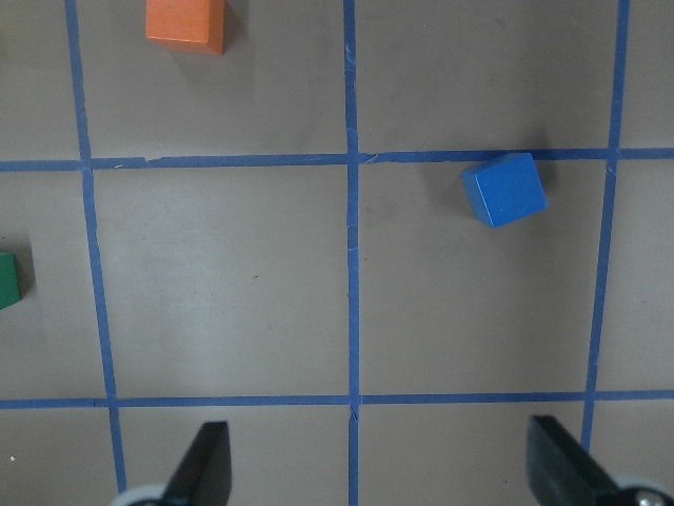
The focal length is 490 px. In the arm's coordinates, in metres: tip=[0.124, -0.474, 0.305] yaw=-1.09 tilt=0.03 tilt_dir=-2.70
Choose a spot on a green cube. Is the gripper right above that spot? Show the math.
Green cube: at (11, 295)
Going straight down, the gripper lands at: (354, 273)
Error right in the image ≈ -0.322 m
Error up in the image ≈ -0.010 m
Image right, in the arm's axes = (cos(yaw), sin(yaw)) = (cos(-1.09), sin(-1.09)) = (0.462, -0.887)
Image up, in the arm's axes = (-sin(yaw), cos(yaw)) = (0.887, 0.462)
Move = error right × image right + error up × image up = -0.322 × (0.462, -0.887) + (-0.010) × (0.887, 0.462) = (-0.158, 0.281) m
New position = tip + move = (0.124, -0.474) + (-0.158, 0.281) = (-0.034, -0.193) m
Length of the move = √((-0.158)² + 0.281²) = 0.322 m
Lined up (within 0.02 m)? 0.322 ≥ 0.02, so no
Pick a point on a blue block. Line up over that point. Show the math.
Blue block: at (503, 187)
Going straight down, the gripper lands at: (354, 273)
Error right in the image ≈ 0.121 m
Error up in the image ≈ 0.078 m
Image right, in the arm's axes = (cos(yaw), sin(yaw)) = (cos(-1.09), sin(-1.09)) = (0.462, -0.887)
Image up, in the arm's axes = (-sin(yaw), cos(yaw)) = (0.887, 0.462)
Move = error right × image right + error up × image up = 0.121 × (0.462, -0.887) + 0.078 × (0.887, 0.462) = (0.125, -0.071) m
New position = tip + move = (0.124, -0.474) + (0.125, -0.071) = (0.249, -0.545) m
Length of the move = √(0.125² + (-0.071)²) = 0.144 m
Lined up before the move (within 0.02 m)? 0.144 ≥ 0.02, so no
